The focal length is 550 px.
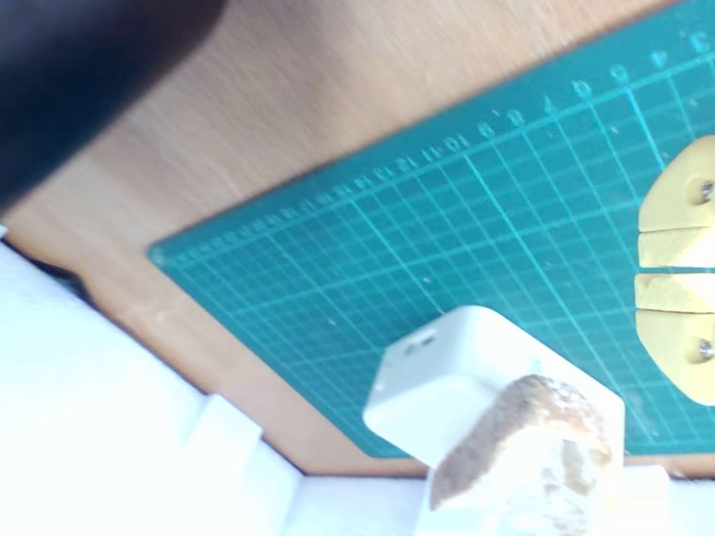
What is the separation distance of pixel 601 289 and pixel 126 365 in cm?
42.2

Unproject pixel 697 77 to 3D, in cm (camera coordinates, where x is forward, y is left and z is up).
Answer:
(20.7, -12.2, 6.9)

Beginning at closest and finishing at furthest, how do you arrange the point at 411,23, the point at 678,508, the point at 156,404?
the point at 411,23 < the point at 678,508 < the point at 156,404

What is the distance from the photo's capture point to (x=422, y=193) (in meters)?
0.290

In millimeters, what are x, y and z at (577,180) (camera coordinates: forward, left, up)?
(254, -98, 39)

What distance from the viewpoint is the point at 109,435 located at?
0.495 m

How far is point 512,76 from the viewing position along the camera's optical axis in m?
0.238

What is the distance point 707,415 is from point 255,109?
0.321 meters

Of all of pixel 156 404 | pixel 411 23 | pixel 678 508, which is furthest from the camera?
pixel 156 404

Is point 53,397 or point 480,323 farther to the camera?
point 53,397

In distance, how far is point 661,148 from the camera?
230 millimetres

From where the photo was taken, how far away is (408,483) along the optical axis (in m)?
0.553

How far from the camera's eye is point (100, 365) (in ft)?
1.651

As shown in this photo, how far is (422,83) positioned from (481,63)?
0.091 ft

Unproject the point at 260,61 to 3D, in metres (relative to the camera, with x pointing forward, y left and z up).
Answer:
(0.276, 0.048, 0.103)

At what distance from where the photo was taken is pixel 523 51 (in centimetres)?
23.1

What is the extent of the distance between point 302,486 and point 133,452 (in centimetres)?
21.0

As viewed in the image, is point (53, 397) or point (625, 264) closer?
point (625, 264)

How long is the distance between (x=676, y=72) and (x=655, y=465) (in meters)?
0.299

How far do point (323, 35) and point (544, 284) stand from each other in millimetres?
172

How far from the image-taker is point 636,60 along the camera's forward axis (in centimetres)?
21.1

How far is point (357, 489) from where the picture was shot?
58.6 centimetres
